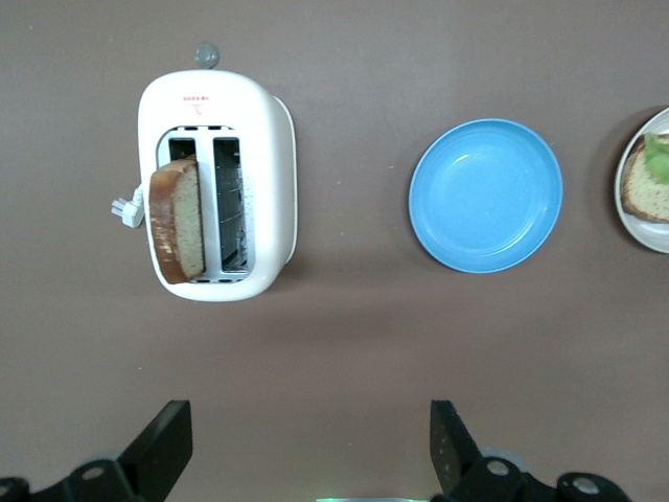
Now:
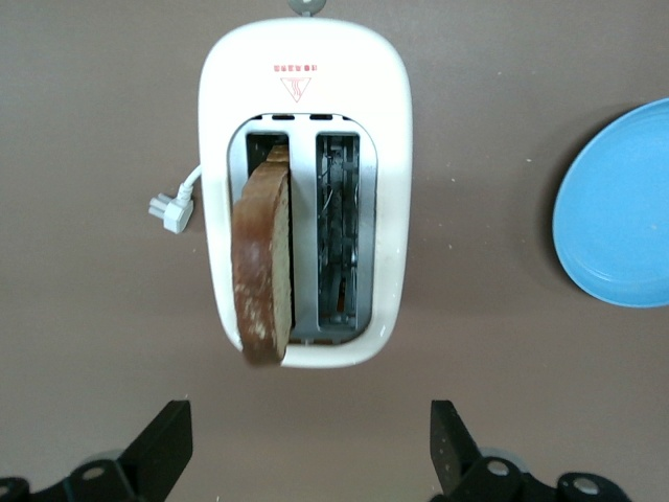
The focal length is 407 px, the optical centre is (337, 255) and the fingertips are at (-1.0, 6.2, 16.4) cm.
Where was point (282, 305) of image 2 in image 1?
[189, 244]
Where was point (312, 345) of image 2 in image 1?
[216, 283]
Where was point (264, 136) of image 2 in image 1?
[181, 142]
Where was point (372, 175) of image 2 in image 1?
[248, 163]
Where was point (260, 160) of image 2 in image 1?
[179, 157]
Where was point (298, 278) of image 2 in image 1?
[206, 235]
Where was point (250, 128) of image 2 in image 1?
[170, 135]
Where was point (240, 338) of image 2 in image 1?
[156, 254]
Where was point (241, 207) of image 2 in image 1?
[156, 174]
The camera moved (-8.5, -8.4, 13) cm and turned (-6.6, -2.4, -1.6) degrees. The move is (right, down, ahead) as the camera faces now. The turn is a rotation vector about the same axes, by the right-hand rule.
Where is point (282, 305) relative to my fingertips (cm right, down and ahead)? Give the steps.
Same point in image 1: (189, 244)
Lens distortion: small
With the camera's turn undone = (189, 244) rotated by (6.6, 2.4, 1.6) degrees = (208, 193)
Disparity in y = 193 - 305 = -112 px
Pixels from centre = 193 - 255 = -62 px
Depth = (focal length * move down - pixels from centre * move ahead) / disparity = (407 * (-8.4) - (-62) * 13) / (-112) = (-3418.8 - (-806)) / (-112) = -2612.8 / (-112) = 23.3 cm
Right of the camera = (x - centre x) * depth / focal length = (282 - 337) * 23.3 / 407 = -3.1 cm
Down from the camera = (y - centre y) * depth / focal length = (305 - 255) * 23.3 / 407 = 2.9 cm
Offset = (right, down, depth) - fingertips = (-3.1, 2.9, 23.3) - (-1.0, 6.2, 16.4) = (-2.1, -3.3, 6.9) cm
Between the fingers? no
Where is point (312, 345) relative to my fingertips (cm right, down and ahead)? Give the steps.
Same point in image 1: (216, 283)
Lens distortion: small
With the camera's turn undone = (216, 283) rotated by (6.6, 2.4, 1.6) degrees = (234, 233)
Disparity in y = 233 - 345 = -112 px
Pixels from centre = 233 - 255 = -22 px
Depth = (focal length * move down - pixels from centre * move ahead) / disparity = (407 * (-8.4) - (-22) * 13) / (-112) = (-3418.8 - (-286)) / (-112) = -3132.8 / (-112) = 28.0 cm
Right of the camera = (x - centre x) * depth / focal length = (312 - 337) * 28.0 / 407 = -1.7 cm
Down from the camera = (y - centre y) * depth / focal length = (345 - 255) * 28.0 / 407 = 6.2 cm
Offset = (right, down, depth) - fingertips = (-1.7, 6.2, 28.0) - (-1.0, 6.2, 16.4) = (-0.7, 0.0, 11.6) cm
Between the fingers? no
